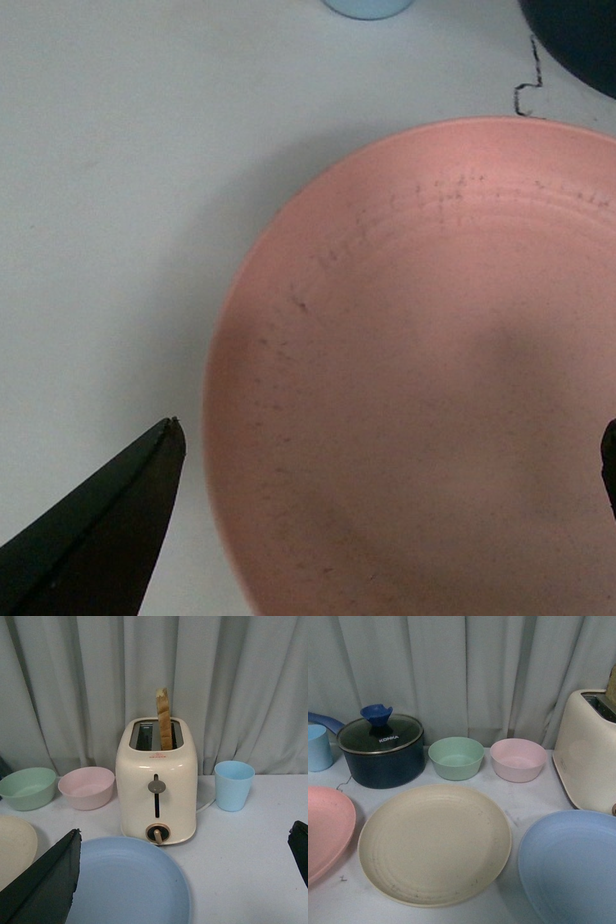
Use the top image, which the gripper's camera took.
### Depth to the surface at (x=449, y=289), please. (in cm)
Approximately 21.0 cm

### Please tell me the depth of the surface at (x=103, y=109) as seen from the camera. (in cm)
Approximately 25.5 cm

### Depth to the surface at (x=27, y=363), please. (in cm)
Approximately 21.1 cm

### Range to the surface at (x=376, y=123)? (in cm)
Approximately 24.5 cm

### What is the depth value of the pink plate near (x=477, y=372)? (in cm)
Approximately 19.7 cm

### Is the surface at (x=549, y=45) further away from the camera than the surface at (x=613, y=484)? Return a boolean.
True

